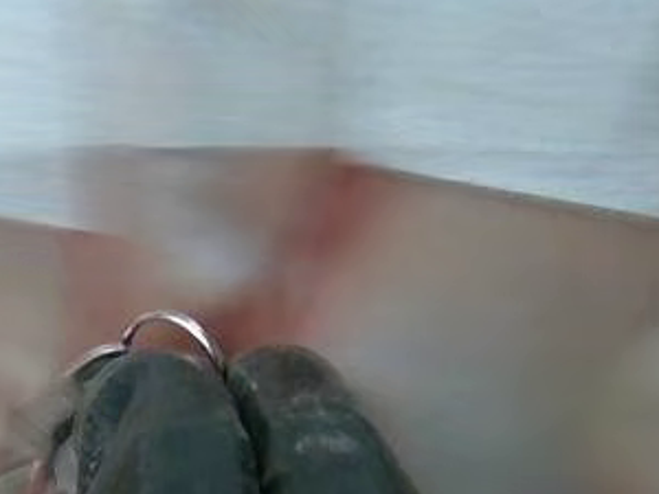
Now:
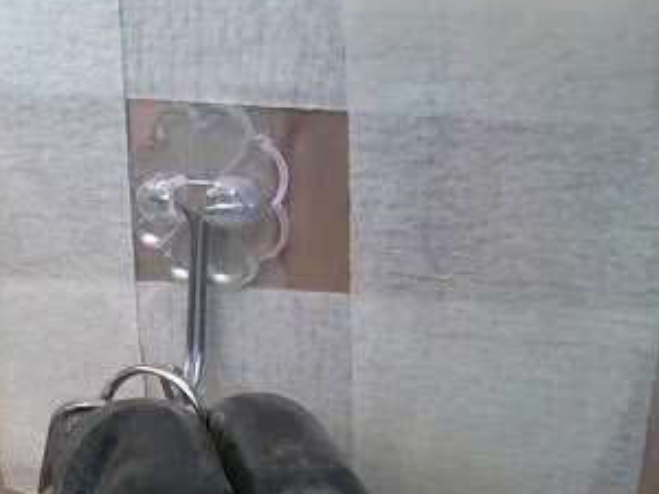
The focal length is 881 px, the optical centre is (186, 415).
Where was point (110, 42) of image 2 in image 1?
out of view
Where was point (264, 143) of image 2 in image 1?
out of view
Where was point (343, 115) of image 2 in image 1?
out of view
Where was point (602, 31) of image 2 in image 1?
out of view
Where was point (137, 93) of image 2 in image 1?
out of view
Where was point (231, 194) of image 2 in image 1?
out of view
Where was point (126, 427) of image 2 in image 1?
on the gripper
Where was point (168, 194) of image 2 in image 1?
out of view
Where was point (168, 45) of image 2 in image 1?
out of view
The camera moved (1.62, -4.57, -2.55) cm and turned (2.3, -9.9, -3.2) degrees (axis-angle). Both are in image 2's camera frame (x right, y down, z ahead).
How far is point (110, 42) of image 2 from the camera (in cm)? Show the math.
Match in image 1: out of view, so can't triangulate
Estimated depth ≈ 10.7 cm
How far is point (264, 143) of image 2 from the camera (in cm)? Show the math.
Match in image 1: out of view, so can't triangulate
Estimated depth ≈ 10.2 cm
